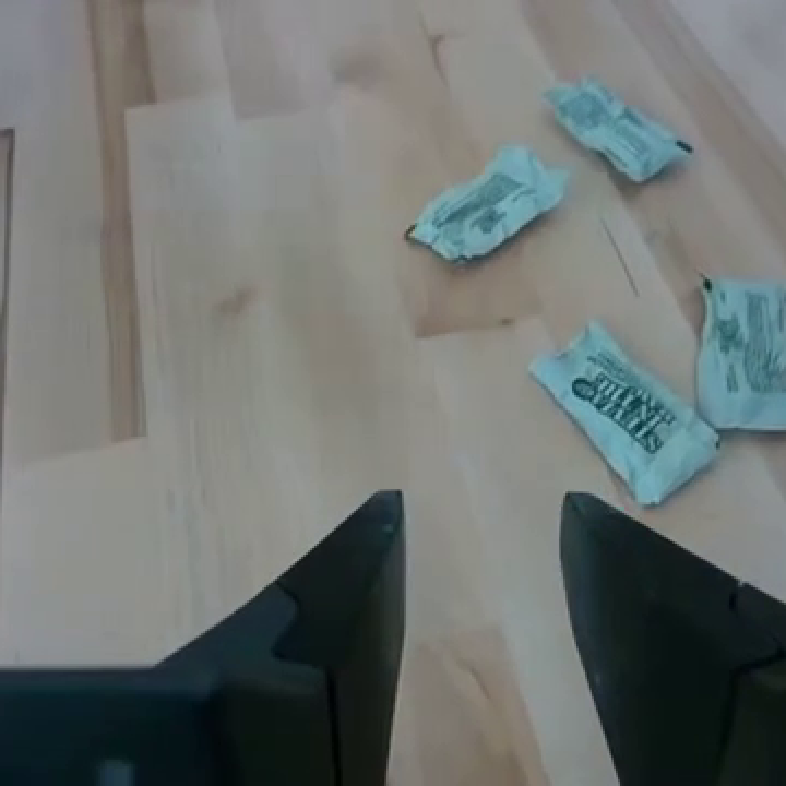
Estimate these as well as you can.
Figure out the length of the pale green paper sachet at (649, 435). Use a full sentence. The longest measurement of the pale green paper sachet at (649, 435) is around 2.1 inches.
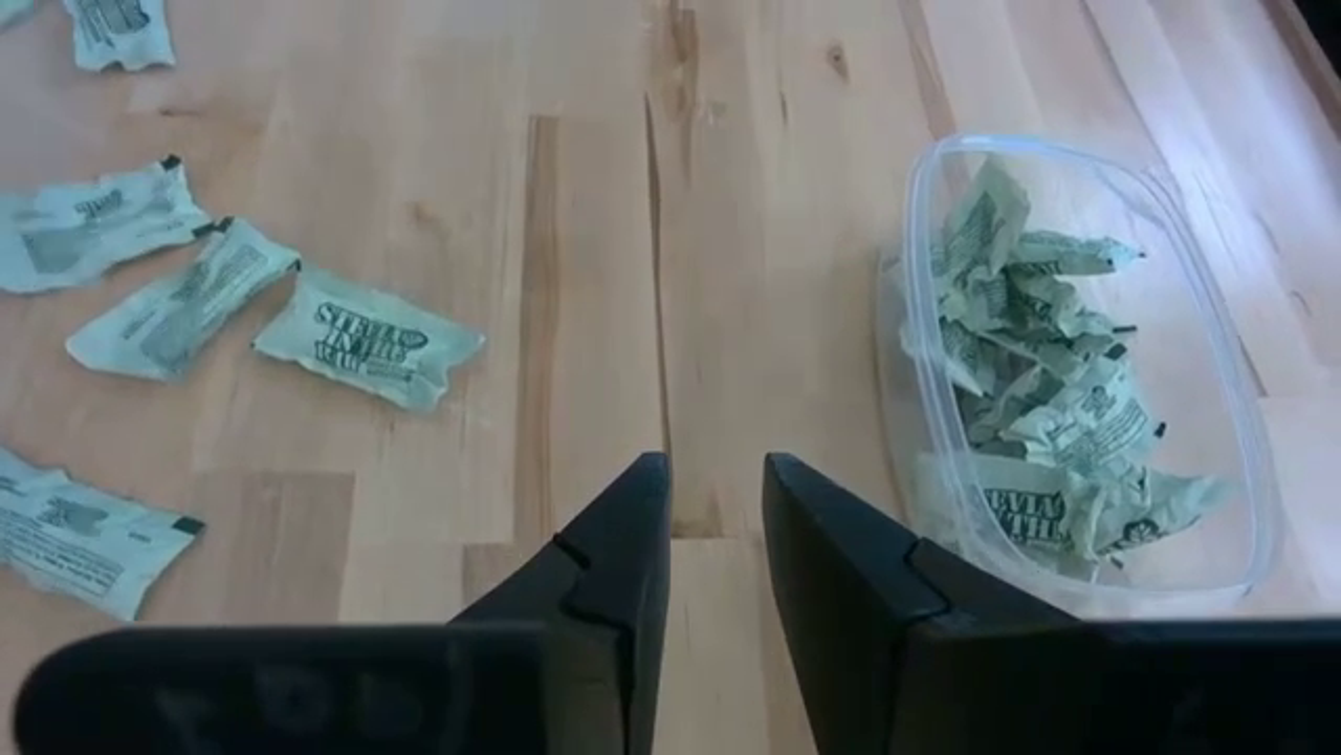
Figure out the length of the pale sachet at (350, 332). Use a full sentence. The longest measurement of the pale sachet at (350, 332) is around 2.0 inches.
